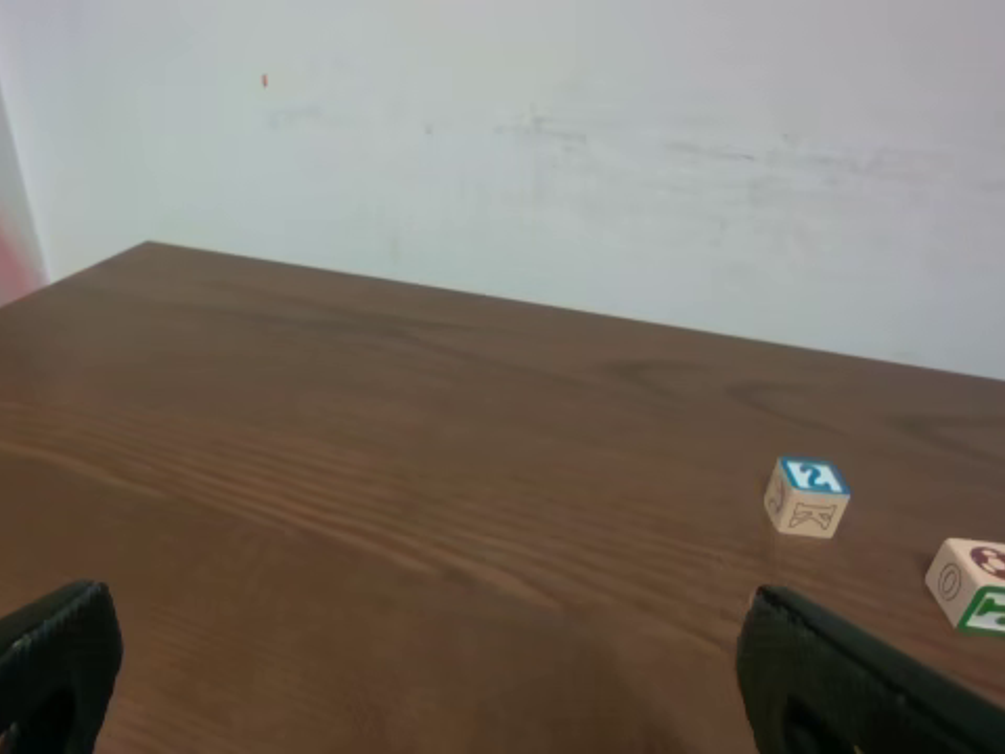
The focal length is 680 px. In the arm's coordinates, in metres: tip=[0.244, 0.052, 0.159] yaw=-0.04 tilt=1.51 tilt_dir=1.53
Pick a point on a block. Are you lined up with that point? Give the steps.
Block: pixel (993, 595)
Going straight down, the gripper lands: below the image
Gap right in the image ≈ 0.260 m
Gap up in the image ≈ 0.150 m
Image right, in the arm's axes = (cos(yaw), sin(yaw)) = (cos(-0.04), sin(-0.04)) = (0.999, -0.040)
Image up, in the arm's axes = (-sin(yaw), cos(yaw)) = (0.040, 0.999)
Move = gap right × image right + gap up × image up = 0.260 × (0.999, -0.040) + 0.150 × (0.040, 0.999) = (0.266, 0.139) m
Target = tip + move = (0.244, 0.052) + (0.266, 0.139) = (0.510, 0.191) m
Distance to move = √(0.266² + 0.139²) = 0.300 m
Lined up (within 0.02 m)? 0.300 ≥ 0.02, so no
